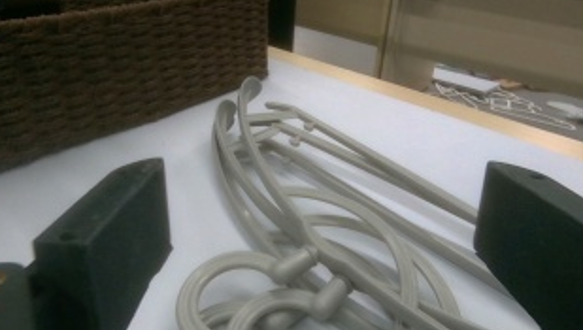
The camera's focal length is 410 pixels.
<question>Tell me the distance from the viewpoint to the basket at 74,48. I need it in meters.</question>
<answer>0.354m</answer>
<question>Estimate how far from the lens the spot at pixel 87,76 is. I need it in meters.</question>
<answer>0.371m</answer>
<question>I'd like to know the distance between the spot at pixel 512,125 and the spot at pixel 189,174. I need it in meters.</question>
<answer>0.387m</answer>
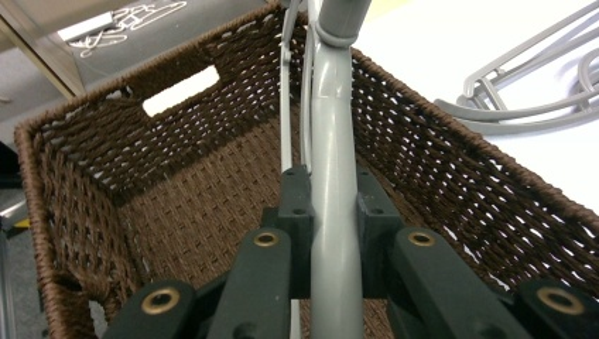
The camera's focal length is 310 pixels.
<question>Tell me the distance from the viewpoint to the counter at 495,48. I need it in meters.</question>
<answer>0.400m</answer>
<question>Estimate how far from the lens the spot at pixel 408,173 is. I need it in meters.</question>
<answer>0.277m</answer>
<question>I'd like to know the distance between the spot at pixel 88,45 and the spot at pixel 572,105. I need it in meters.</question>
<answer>2.285m</answer>
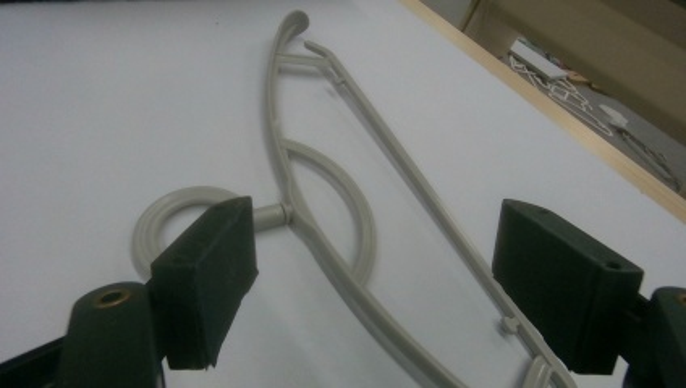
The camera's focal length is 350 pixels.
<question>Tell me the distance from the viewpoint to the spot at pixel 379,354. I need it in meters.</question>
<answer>0.180m</answer>
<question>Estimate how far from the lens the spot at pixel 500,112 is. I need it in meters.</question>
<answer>0.369m</answer>
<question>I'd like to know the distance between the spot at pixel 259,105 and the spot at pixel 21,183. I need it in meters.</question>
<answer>0.155m</answer>
